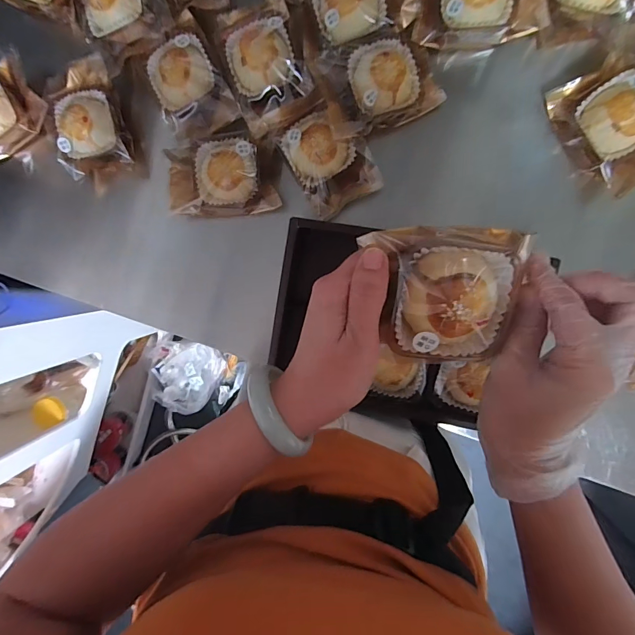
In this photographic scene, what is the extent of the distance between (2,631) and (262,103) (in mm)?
453

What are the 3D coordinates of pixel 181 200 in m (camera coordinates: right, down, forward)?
(-0.152, -0.131, 0.432)

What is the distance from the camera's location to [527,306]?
9.03 inches

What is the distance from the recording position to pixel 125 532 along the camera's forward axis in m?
0.236

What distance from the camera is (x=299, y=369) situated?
23.5cm

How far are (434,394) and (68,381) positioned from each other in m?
0.916

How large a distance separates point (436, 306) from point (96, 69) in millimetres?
454

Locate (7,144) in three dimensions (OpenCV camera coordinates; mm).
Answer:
(-366, -204, 457)

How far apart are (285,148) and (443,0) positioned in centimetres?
20.2

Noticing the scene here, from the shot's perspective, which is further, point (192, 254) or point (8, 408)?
point (192, 254)

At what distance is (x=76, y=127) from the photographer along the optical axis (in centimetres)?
41.6

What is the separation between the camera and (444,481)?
1.143ft

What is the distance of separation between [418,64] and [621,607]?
462 mm

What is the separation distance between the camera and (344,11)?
373mm

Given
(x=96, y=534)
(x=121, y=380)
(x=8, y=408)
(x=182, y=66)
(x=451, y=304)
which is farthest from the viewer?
(x=121, y=380)

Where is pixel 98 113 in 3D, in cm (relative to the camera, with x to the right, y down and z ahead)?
(-23.4, -21.8, 41.4)

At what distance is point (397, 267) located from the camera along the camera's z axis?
0.724 feet

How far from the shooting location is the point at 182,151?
421 millimetres

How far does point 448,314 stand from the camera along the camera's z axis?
0.215 metres

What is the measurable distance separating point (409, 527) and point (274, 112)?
1.345ft

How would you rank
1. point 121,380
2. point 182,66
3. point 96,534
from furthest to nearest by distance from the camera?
point 121,380, point 182,66, point 96,534

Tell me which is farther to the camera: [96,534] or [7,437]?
[7,437]

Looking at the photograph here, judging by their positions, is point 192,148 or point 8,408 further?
point 8,408
